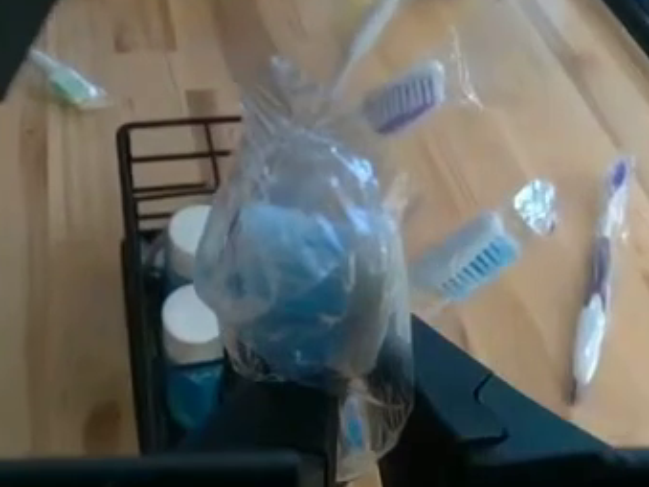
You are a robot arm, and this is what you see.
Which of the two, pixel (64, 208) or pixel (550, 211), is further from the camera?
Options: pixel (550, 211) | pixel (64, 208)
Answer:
pixel (550, 211)
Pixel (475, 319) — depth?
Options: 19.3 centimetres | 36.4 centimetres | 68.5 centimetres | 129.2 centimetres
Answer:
36.4 centimetres
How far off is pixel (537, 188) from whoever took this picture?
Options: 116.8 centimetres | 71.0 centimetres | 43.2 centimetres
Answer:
43.2 centimetres
